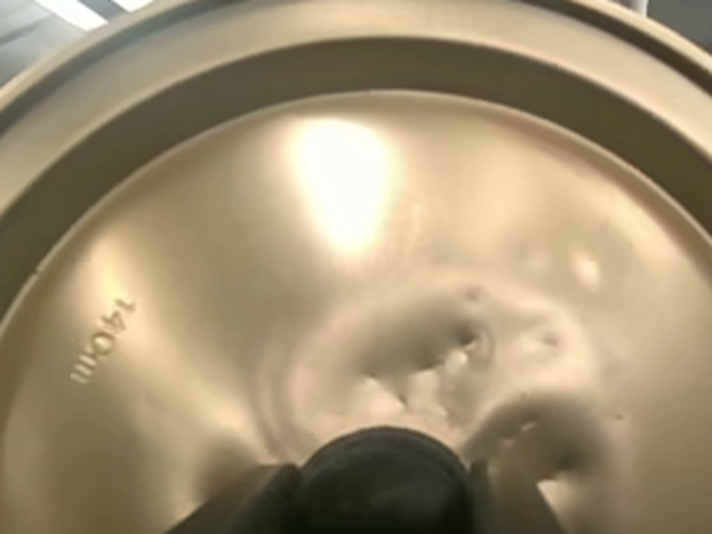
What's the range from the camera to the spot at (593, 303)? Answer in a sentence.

The spot at (593, 303) is at a depth of 14.3cm.

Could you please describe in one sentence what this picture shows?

It is a close-up of a shiny, gold-toned round surface with a raised rim, some dents and embossed lettering, with a dark gripper at the bottom edge.

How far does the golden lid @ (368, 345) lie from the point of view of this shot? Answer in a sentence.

The camera depth at the golden lid @ (368, 345) is 14.5cm.

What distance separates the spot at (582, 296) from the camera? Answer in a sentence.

The camera is separated from the spot at (582, 296) by 14.3cm.

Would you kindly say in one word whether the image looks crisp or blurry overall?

Blurry

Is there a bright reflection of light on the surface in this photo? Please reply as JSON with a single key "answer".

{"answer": "yes"}

